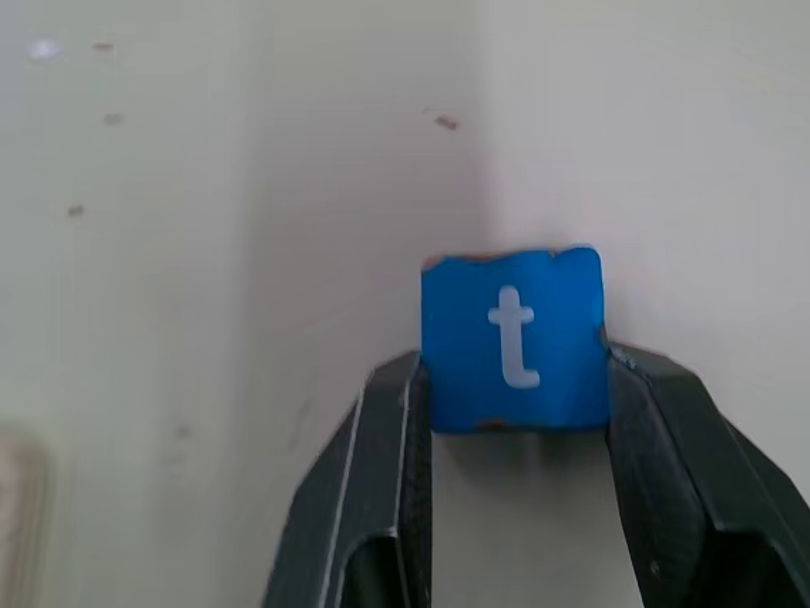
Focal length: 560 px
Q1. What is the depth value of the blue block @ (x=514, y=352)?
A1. 98 mm

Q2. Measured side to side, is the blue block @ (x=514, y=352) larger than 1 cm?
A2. yes

